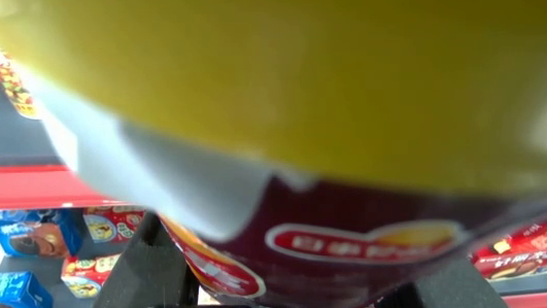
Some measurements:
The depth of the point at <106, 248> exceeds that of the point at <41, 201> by 35.7 cm.
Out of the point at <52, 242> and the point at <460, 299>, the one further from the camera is the point at <52, 242>.
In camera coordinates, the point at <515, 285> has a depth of 75.8 cm.
